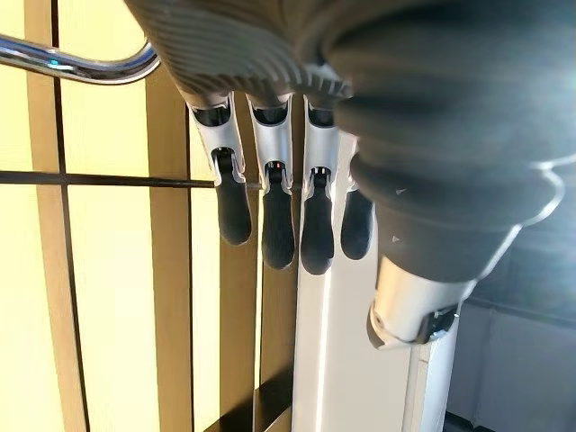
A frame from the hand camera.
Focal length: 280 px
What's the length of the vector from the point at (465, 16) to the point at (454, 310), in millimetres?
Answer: around 79 millimetres
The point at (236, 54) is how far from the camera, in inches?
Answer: around 2.9 inches
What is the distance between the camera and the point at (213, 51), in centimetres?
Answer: around 7.4 centimetres
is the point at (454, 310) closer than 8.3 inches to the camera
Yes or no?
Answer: yes
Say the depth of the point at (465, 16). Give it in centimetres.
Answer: around 4.3 centimetres
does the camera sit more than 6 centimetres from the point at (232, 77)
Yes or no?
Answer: yes
